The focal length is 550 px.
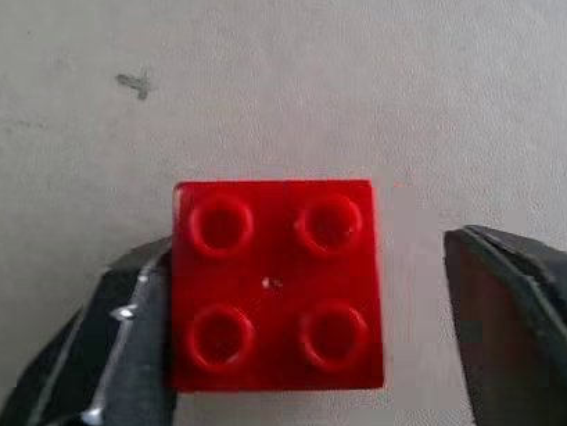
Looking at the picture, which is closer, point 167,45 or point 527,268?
point 527,268

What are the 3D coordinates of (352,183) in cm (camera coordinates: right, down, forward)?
(1.1, -0.5, 8.6)

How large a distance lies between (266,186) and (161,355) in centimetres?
2.9

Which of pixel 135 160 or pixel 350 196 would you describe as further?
pixel 135 160

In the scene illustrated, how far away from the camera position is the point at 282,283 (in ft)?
0.273

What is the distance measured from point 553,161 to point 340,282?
0.072 metres

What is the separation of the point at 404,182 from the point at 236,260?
0.054 m

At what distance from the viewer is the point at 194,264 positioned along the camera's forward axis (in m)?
0.084

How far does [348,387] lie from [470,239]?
1.23 inches

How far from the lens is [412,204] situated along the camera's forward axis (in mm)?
122

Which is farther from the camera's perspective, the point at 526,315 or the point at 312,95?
the point at 312,95

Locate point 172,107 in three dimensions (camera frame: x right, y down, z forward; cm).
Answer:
(-2.6, -2.4, 12.5)

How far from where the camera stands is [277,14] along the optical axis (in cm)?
13.0

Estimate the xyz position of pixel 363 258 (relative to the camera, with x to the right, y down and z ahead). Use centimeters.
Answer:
(1.2, 0.7, 8.5)

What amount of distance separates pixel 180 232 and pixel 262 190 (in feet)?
0.046

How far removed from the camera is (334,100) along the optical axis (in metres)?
0.127

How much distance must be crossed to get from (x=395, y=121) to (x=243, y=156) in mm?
36

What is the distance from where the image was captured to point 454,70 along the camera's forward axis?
0.425ft

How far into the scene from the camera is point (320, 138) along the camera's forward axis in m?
0.125

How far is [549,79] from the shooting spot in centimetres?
13.1

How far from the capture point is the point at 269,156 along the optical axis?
12.3 cm
